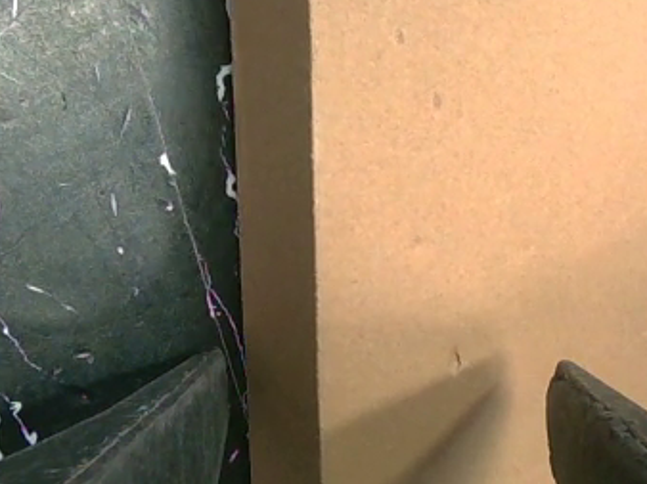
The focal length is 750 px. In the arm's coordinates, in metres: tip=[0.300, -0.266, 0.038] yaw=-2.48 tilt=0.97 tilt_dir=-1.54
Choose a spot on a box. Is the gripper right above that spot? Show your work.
Box: at (477, 0)
Going straight down, the gripper lands at: (381, 377)
Offset right in the picture ≈ 0.012 m
Offset up in the picture ≈ 0.071 m
Picture right, in the arm's axes = (cos(yaw), sin(yaw)) = (cos(-2.48), sin(-2.48)) = (-0.789, -0.614)
Picture up, in the arm's axes = (-sin(yaw), cos(yaw)) = (0.614, -0.789)
Move = offset right * picture right + offset up * picture up = 0.012 * (-0.789, -0.614) + 0.071 * (0.614, -0.789) = (0.034, -0.063) m
Target = tip + move = (0.300, -0.266) + (0.034, -0.063) = (0.334, -0.329) m
Distance to move = sqrt(0.034^2 + (-0.063)^2) = 0.072 m
Lined up (within 0.02 m)? 0.072 >= 0.02, so no
